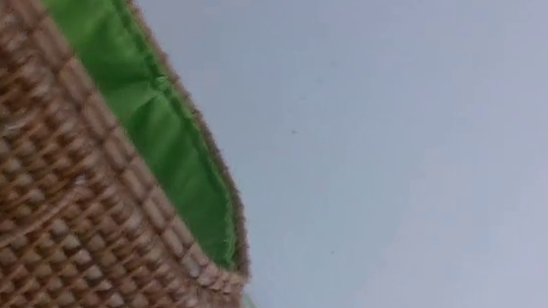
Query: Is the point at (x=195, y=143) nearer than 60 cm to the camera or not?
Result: Yep
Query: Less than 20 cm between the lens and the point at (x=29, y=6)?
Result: Nope
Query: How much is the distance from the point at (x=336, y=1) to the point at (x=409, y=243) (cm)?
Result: 26.2 cm
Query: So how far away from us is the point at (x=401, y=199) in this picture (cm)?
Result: 88.0 cm
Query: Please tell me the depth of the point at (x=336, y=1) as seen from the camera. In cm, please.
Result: 79.0 cm
